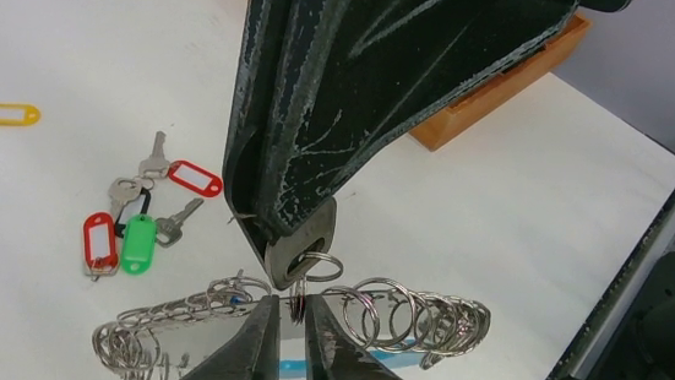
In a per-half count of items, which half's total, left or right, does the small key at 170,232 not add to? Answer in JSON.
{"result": "right"}

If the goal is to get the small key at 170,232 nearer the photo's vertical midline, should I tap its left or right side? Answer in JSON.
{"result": "left"}

